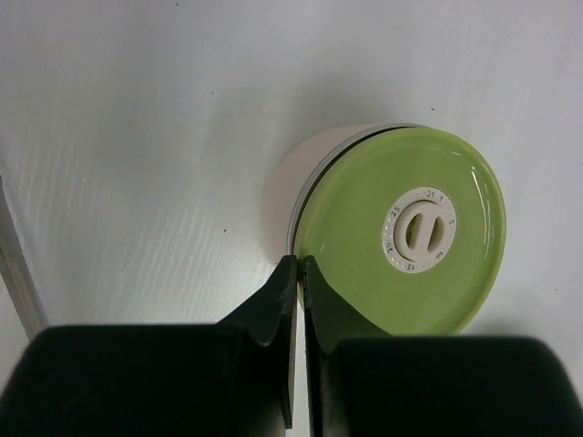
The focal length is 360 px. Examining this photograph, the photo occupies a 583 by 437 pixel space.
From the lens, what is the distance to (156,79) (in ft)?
0.61

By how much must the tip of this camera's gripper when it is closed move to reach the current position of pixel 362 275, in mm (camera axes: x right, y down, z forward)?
(29, 6, 11)

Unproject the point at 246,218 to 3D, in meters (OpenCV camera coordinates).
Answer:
(-0.030, -0.001, 0.218)

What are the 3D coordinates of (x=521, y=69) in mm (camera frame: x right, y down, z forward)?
(169, -112, 264)

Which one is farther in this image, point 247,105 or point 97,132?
point 247,105

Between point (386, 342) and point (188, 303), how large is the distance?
20.3 cm

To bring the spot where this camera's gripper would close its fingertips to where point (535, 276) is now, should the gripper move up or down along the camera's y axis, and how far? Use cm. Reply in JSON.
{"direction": "down", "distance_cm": 3.3}

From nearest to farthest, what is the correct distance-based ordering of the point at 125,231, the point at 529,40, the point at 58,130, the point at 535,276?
the point at 58,130 < the point at 125,231 < the point at 529,40 < the point at 535,276

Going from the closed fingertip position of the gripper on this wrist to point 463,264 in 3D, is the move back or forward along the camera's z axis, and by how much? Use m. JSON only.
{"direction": "forward", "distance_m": 0.030}

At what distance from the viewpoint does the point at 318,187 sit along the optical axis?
14.6 centimetres

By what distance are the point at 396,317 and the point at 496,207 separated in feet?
0.24

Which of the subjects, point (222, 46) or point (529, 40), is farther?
point (529, 40)

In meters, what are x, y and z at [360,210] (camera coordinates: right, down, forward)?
(0.028, -0.004, 0.153)

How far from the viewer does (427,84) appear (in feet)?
0.79

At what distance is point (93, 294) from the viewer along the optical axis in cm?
19.8

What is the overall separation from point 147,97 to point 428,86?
179mm

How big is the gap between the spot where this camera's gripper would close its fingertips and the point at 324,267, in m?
0.01

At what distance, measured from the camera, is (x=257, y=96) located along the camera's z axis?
20.5cm

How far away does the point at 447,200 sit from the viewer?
0.544 ft

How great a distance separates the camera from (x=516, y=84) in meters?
0.27

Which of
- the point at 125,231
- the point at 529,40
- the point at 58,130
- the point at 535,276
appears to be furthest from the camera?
the point at 535,276

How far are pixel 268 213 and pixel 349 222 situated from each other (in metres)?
0.08

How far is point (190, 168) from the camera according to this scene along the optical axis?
0.660 ft

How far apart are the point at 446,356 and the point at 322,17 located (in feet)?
0.71

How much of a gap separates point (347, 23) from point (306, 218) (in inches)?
5.44

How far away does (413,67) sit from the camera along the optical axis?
0.23 m

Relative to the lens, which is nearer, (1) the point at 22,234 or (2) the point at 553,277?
(1) the point at 22,234
